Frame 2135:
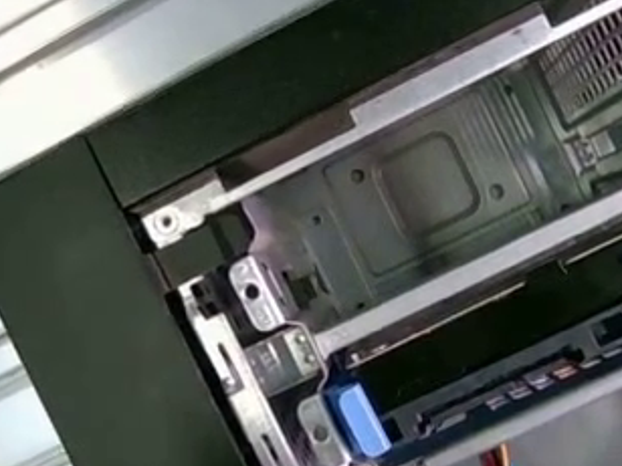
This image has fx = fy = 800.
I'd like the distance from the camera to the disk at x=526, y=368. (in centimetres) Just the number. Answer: 18.3
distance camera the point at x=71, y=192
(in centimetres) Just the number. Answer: 17.0
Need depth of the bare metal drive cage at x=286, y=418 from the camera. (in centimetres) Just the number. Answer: 18.4
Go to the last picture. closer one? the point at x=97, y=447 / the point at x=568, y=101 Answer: point at x=97, y=447
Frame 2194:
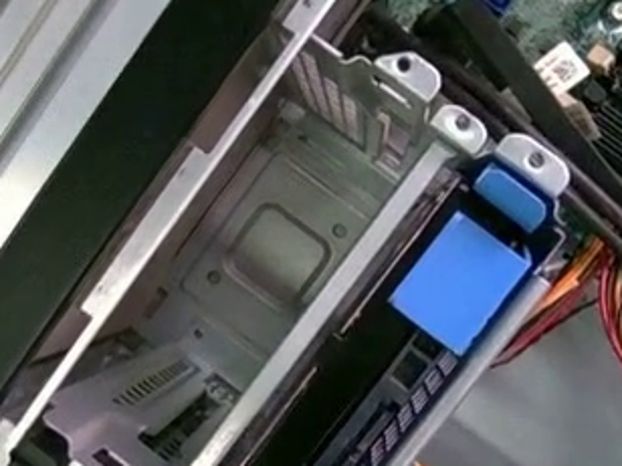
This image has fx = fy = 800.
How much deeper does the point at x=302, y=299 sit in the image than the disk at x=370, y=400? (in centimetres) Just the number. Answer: 15.4
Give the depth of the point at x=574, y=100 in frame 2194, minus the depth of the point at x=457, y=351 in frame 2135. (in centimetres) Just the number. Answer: 12.2
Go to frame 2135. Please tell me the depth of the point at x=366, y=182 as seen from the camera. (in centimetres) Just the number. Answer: 33.8
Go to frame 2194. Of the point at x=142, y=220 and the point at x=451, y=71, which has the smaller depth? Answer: point at x=142, y=220
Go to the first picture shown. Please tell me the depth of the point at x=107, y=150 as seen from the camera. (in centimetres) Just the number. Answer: 17.0
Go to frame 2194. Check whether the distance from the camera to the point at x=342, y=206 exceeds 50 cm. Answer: No.
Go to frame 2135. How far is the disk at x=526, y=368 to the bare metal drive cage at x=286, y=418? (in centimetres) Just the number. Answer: 5.7
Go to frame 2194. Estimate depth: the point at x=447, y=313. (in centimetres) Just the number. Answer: 18.2
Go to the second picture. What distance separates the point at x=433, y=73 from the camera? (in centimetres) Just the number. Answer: 18.2
